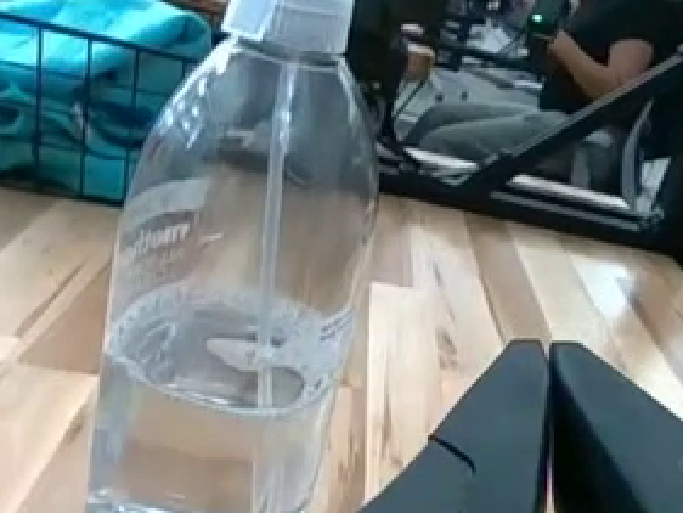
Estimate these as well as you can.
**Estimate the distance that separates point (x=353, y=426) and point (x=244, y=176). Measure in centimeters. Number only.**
20.2

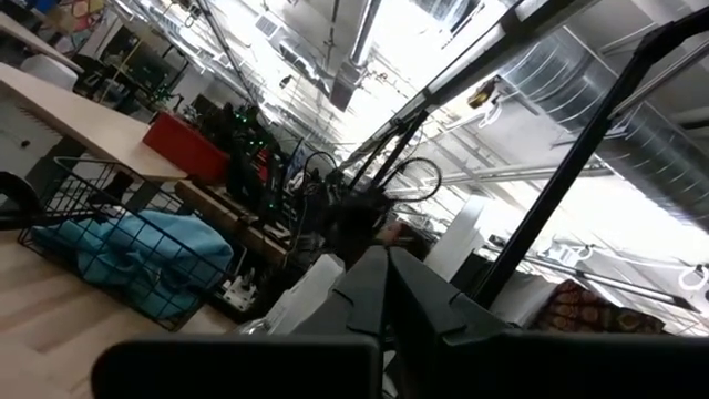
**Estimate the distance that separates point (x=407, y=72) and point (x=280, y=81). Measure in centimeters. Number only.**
214.3

